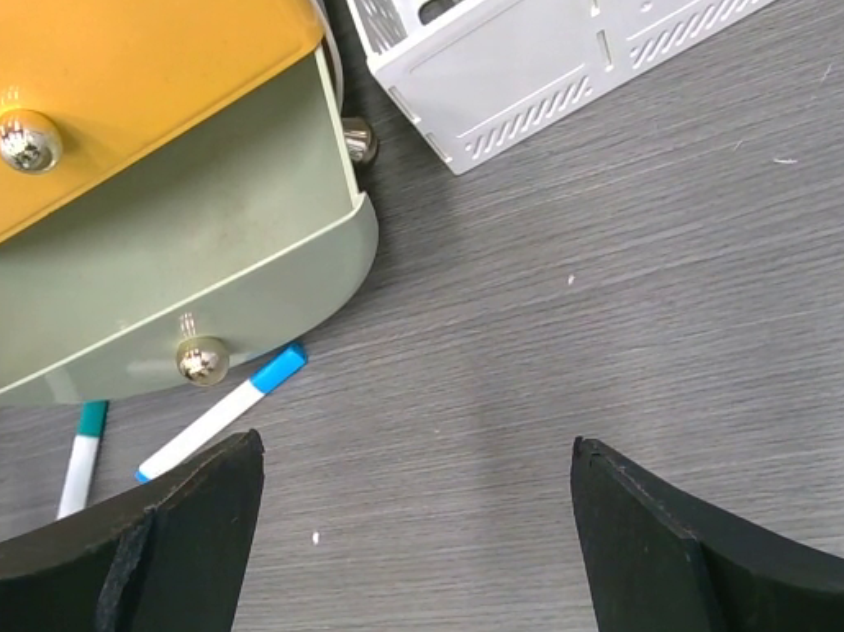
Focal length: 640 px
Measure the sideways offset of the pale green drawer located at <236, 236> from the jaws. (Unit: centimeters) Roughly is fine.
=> left 10
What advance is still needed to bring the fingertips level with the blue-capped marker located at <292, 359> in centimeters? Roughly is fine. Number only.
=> 14
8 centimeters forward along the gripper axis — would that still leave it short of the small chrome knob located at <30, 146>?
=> Yes
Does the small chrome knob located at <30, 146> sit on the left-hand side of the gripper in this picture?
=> Yes
